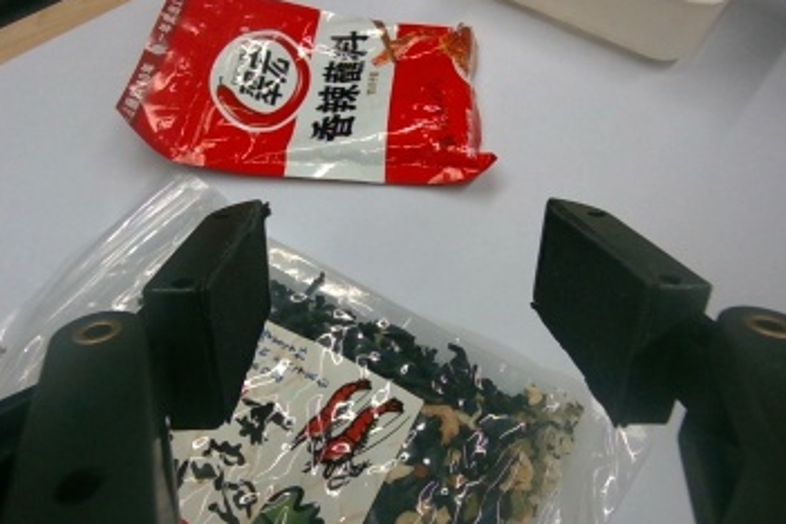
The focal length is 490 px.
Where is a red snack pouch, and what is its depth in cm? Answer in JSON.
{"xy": [312, 95], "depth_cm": 31.2}
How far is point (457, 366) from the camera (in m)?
0.214
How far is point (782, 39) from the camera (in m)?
0.369
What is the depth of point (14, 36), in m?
0.367
